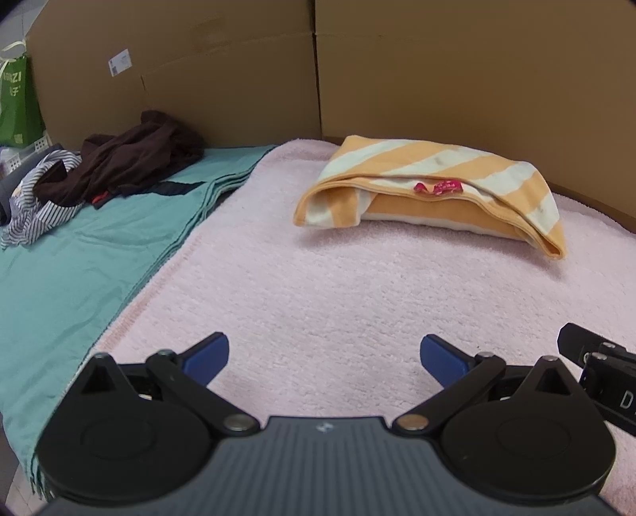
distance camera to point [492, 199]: 22 cm.
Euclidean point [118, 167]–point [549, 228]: 55 cm.
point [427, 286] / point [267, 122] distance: 34 cm.
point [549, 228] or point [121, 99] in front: Point [549, 228].
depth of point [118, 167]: 35 cm.
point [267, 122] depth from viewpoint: 40 cm.
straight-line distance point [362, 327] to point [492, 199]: 16 cm.
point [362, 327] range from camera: 18 cm.
